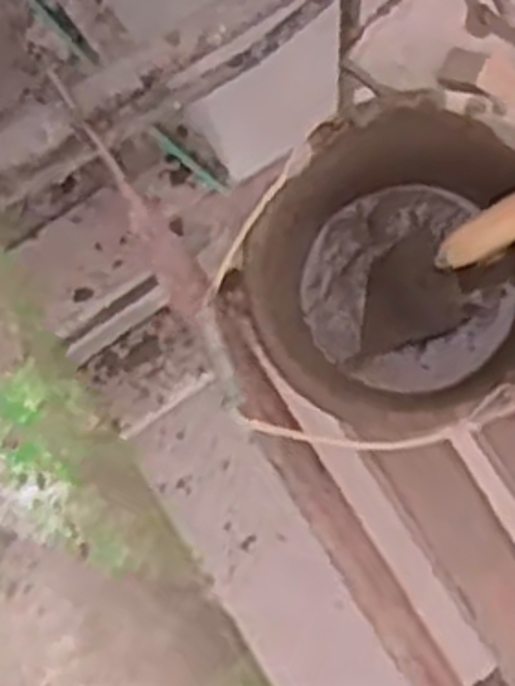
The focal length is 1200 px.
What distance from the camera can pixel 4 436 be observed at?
199 mm

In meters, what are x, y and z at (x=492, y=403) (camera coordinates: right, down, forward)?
(0.176, 0.045, 0.898)

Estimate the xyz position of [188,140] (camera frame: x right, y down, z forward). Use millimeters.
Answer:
(-135, -397, 2340)

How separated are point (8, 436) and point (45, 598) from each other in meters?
0.026

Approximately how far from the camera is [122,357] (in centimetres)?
287.8

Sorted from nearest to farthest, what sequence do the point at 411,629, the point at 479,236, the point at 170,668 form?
the point at 170,668 < the point at 479,236 < the point at 411,629

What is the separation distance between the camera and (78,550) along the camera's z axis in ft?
0.645

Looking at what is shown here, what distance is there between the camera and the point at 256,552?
2.953m

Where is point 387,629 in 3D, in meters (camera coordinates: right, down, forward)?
(0.117, 0.254, 1.105)

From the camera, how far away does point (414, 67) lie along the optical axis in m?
1.137

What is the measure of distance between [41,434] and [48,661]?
35 mm

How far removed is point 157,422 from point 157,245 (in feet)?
5.885

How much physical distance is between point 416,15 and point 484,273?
271 millimetres

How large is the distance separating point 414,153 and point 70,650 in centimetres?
84.9

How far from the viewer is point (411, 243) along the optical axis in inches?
42.03

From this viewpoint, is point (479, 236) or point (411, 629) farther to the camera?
point (411, 629)

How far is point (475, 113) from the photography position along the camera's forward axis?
0.956 meters

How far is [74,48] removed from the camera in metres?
2.527

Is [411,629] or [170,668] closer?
[170,668]

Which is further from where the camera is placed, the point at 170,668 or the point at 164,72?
the point at 164,72

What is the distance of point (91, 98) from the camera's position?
1.189 meters

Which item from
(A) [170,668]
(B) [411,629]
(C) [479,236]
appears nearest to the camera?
(A) [170,668]

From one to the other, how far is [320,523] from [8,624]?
3.058 feet
